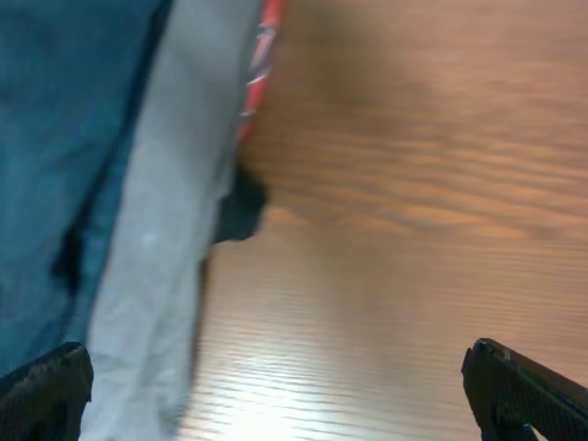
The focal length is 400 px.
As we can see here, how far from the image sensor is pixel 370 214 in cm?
29.9

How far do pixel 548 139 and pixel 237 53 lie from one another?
0.783 ft

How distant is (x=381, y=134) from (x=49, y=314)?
255mm

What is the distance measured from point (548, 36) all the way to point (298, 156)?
0.705 feet

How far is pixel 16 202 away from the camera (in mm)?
251

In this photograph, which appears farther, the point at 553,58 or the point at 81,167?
the point at 553,58

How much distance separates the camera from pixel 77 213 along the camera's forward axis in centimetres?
25.1

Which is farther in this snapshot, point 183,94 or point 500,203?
point 500,203

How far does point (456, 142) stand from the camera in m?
0.30

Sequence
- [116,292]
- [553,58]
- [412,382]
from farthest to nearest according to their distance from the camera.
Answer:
1. [553,58]
2. [412,382]
3. [116,292]

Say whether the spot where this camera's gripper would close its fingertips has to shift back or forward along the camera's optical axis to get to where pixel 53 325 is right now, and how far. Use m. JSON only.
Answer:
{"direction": "forward", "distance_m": 0.131}

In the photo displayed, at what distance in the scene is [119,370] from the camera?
0.829 feet

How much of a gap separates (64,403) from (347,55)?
0.30 metres

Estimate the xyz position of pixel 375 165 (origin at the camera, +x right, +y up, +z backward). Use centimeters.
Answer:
(6.1, 4.1, -30.3)

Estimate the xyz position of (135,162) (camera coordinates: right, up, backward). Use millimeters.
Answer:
(-106, 39, -261)

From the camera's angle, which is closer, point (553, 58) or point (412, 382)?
point (412, 382)

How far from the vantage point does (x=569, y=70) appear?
30.9cm

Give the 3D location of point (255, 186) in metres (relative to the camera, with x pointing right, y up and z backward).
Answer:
(-0.029, 0.025, -0.295)

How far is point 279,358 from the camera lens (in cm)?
28.9

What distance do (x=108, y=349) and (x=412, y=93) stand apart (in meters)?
0.28

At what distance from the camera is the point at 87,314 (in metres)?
0.25

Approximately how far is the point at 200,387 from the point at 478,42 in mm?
337

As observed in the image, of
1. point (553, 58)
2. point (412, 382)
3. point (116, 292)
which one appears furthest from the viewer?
point (553, 58)

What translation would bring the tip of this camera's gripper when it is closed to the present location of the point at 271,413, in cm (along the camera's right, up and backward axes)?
(-1.2, -10.5, -19.0)

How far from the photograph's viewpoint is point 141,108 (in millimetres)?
266

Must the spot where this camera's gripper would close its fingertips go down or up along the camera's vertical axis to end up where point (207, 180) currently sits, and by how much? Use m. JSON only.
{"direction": "up", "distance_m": 0.060}

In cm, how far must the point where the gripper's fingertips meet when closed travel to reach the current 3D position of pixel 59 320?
19.2
